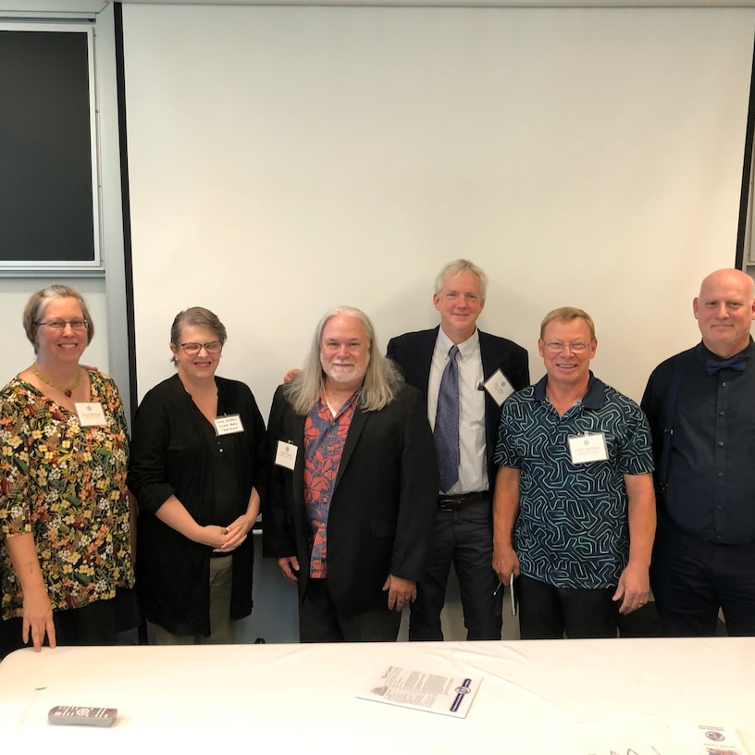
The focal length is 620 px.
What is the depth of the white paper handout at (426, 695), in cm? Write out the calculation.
Edge pixels: (368, 682), (473, 699)
True size: about 25.4 cm
Size in pixels = sqrt((473 - 368)^2 + (699 - 682)^2) = 106 px
Depth = focal length * true size / size in pixels = 620 * 25.4 / 106 = 148.6 cm
